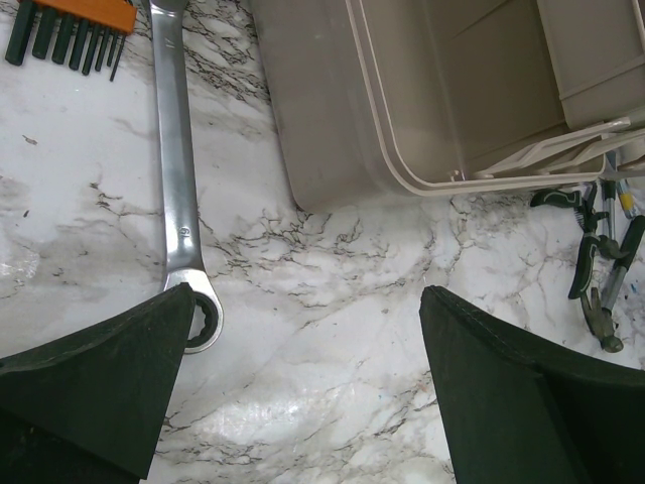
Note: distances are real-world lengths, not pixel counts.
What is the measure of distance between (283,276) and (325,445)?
0.357 feet

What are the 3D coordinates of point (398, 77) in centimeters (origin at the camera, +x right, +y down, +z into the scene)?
(6.2, -14.4, 33.4)

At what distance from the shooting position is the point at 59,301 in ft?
0.599

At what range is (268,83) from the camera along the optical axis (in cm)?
25.6

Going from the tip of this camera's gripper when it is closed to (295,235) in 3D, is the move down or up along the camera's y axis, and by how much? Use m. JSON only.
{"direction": "up", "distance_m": 0.026}

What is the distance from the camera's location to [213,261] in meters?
0.226

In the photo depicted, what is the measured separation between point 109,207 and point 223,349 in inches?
3.80

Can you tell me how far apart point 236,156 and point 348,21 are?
10.8 cm

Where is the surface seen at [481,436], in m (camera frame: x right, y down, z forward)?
(0.037, 0.045, 0.093)

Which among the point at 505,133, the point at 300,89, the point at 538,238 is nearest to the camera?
the point at 300,89

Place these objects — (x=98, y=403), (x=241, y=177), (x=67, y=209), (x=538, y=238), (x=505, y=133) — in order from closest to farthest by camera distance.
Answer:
(x=98, y=403) → (x=67, y=209) → (x=241, y=177) → (x=505, y=133) → (x=538, y=238)

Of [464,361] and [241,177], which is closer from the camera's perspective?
[464,361]

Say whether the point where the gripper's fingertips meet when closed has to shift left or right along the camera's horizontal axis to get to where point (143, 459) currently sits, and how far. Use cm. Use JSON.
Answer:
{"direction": "left", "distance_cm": 4.4}

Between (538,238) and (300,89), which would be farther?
(538,238)

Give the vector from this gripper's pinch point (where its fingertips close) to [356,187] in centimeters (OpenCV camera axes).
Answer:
(2.2, -4.9, 4.9)

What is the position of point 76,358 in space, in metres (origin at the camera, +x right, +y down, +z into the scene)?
(-0.051, 0.023, 0.080)

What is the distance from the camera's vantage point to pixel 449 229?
0.346m

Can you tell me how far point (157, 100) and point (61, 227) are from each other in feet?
0.281

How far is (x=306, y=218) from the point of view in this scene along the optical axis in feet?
0.873

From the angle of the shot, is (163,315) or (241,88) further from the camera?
(241,88)

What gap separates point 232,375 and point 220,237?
0.079 metres

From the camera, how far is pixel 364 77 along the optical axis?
166mm

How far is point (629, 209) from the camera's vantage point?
575mm

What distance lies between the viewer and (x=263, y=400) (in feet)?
0.753

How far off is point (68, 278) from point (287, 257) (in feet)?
0.392

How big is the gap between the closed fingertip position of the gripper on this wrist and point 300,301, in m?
0.106

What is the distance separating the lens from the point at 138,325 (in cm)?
10.4
